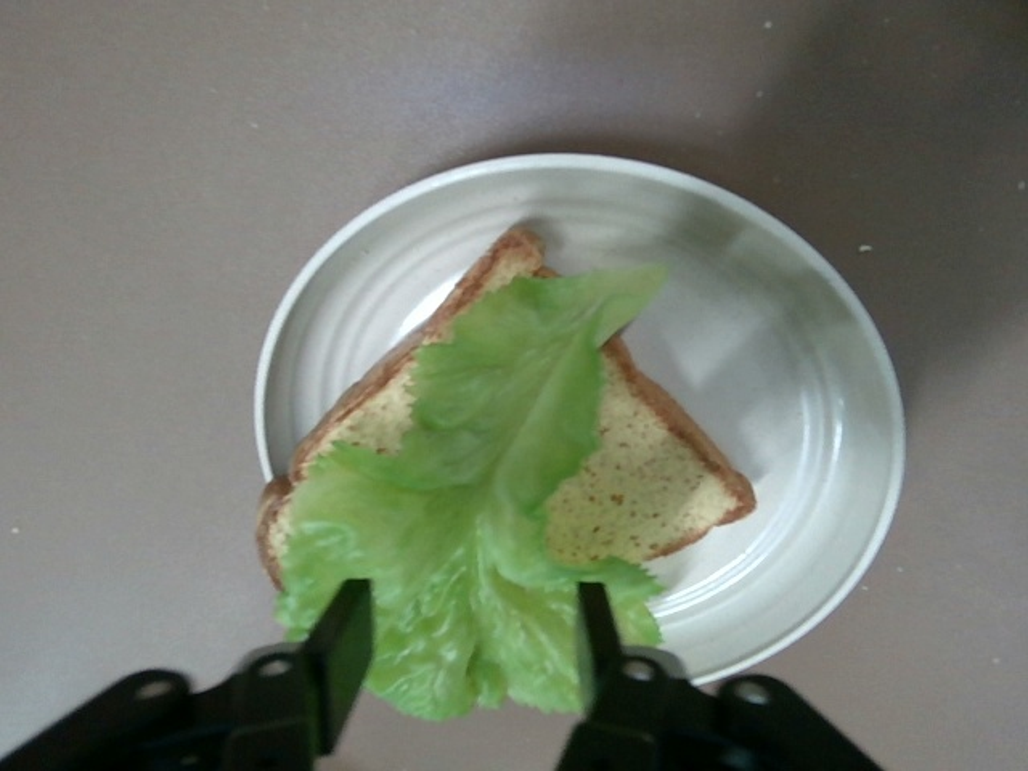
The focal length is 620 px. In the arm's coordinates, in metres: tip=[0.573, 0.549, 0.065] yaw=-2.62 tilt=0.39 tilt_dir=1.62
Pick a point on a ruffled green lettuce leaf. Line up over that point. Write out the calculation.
Ruffled green lettuce leaf: at (437, 521)
Going straight down, the gripper lands at: (479, 606)
Error right in the picture: about -0.011 m
Error up in the picture: about 0.023 m
Picture right, in the arm's axes = (cos(yaw), sin(yaw)) = (cos(-2.62), sin(-2.62)) = (-0.867, -0.498)
Picture up, in the arm's axes = (-sin(yaw), cos(yaw)) = (0.498, -0.867)
Move = error right * picture right + error up * picture up = -0.011 * (-0.867, -0.498) + 0.023 * (0.498, -0.867) = (0.021, -0.014) m
New position = tip + move = (0.573, 0.549) + (0.021, -0.014) = (0.594, 0.535) m
Distance to move = sqrt(0.021^2 + (-0.014)^2) = 0.025 m
Lined up already (within 0.02 m)? 0.025 >= 0.02, so no
